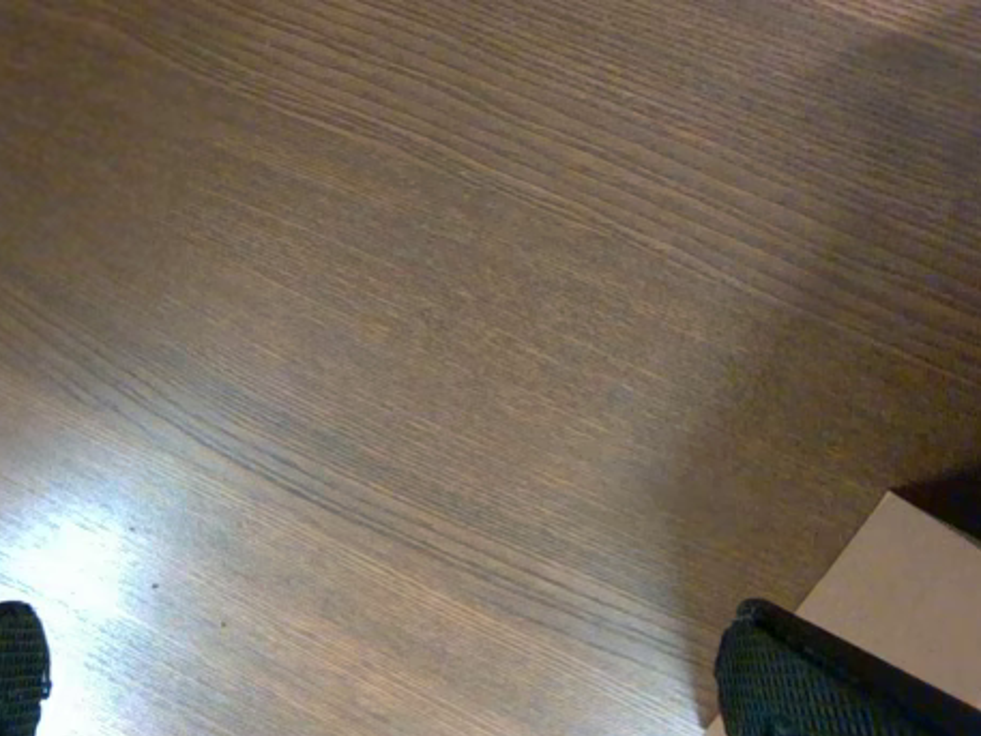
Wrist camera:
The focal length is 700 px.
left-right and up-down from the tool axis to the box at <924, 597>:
right by 17.6cm and down by 9.1cm
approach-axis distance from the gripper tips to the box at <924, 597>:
10.5cm
